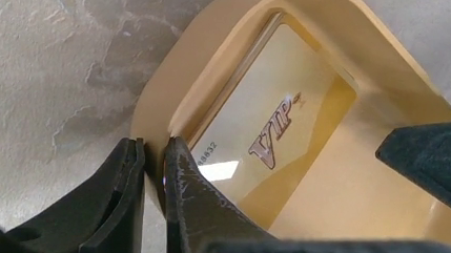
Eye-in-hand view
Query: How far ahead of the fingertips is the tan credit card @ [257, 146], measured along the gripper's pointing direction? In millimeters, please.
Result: Close to 23 mm.
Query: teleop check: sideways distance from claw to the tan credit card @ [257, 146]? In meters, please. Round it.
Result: Approximately 0.04 m to the right.
